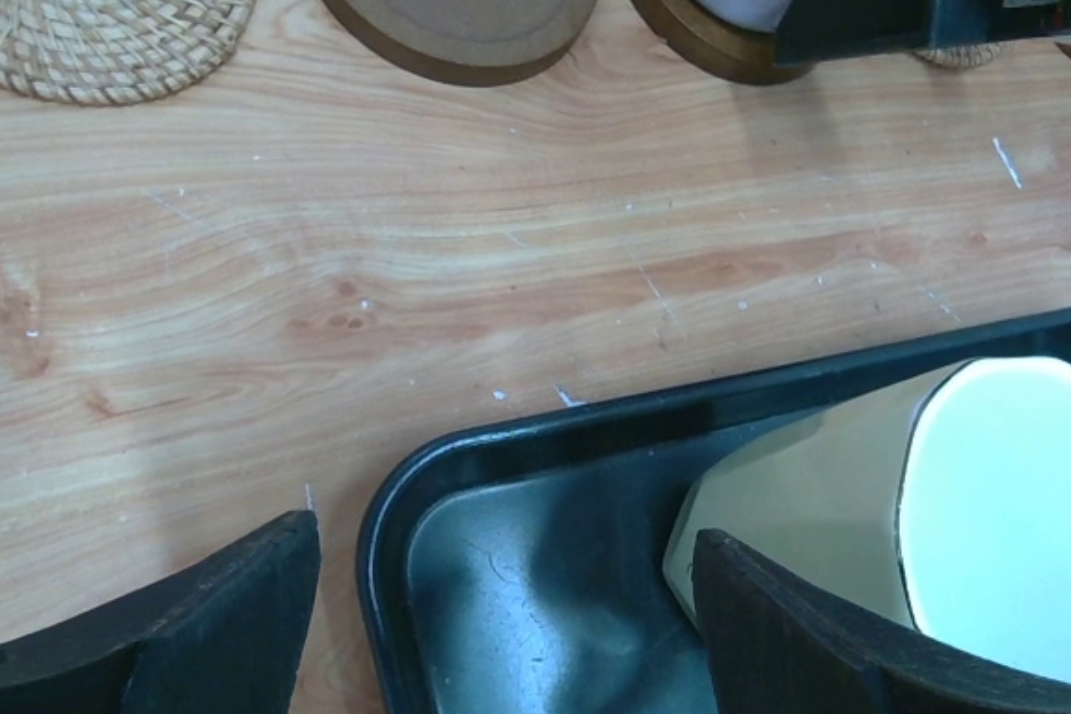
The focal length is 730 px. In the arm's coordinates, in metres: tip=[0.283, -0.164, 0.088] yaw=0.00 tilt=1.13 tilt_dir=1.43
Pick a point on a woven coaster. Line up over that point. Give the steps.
Woven coaster: pixel (54, 47)
Where the gripper would land: (433, 563)
Error right in the picture ≈ -0.121 m
Error up in the picture ≈ 0.142 m
Picture right, in the arm's axes = (cos(yaw), sin(yaw)) = (cos(0.00), sin(0.00)) = (1.000, 0.000)
Picture up, in the arm's axes = (-sin(yaw), cos(yaw)) = (0.000, 1.000)
Move = error right × picture right + error up × picture up = -0.121 × (1.000, 0.000) + 0.142 × (0.000, 1.000) = (-0.121, 0.142) m
New position = tip + move = (0.283, -0.164) + (-0.121, 0.142) = (0.162, -0.022) m
Distance to move = √((-0.121)² + 0.142²) = 0.187 m
Lined up before moving (within 0.02 m)? 0.187 ≥ 0.02, so no
